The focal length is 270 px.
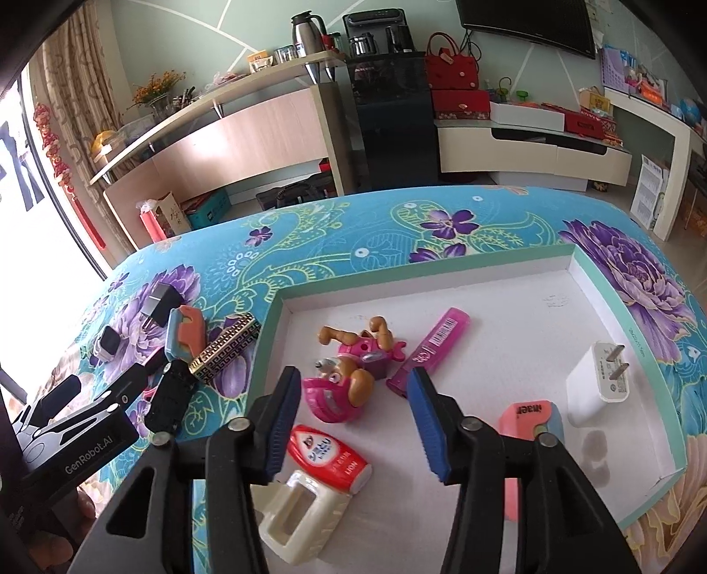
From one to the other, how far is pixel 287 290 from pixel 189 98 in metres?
1.72

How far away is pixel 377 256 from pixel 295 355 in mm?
131

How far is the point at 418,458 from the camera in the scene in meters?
0.14

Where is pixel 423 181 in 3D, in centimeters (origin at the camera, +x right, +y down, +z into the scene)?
(33.0, -56.7, 113.4)

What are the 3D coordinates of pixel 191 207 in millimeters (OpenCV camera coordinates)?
(-959, -577, 1343)

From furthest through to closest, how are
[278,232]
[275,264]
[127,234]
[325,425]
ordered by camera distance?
[127,234], [278,232], [275,264], [325,425]

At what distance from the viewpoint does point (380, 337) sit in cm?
17.8

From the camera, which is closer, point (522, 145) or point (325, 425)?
point (325, 425)

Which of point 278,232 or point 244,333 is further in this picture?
point 278,232

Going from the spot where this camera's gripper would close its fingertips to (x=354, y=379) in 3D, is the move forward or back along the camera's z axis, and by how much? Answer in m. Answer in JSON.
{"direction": "forward", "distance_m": 0.021}

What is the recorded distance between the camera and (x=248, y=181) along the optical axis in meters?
1.52

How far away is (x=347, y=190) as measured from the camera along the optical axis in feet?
3.43

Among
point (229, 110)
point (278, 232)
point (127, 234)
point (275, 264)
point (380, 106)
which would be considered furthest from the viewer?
point (229, 110)

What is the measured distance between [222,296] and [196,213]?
54.54 inches

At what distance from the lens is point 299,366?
204 millimetres

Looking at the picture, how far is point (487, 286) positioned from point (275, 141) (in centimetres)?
136.6

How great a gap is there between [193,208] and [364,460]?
1670 mm

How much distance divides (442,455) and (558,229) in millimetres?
307

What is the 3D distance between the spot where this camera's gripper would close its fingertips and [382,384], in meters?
0.06

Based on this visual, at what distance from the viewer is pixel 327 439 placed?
0.473 ft

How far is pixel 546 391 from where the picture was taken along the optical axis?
0.14 meters

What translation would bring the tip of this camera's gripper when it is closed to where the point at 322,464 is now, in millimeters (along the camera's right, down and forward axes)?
(-18, 52, 1)

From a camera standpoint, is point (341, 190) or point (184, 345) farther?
point (341, 190)

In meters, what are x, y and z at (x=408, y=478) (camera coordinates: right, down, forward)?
(0.033, 0.102, 0.132)

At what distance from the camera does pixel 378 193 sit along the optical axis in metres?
0.36

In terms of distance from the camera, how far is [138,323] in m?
0.29

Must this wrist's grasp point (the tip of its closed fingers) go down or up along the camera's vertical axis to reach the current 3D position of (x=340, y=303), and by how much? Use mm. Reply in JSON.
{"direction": "up", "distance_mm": 36}
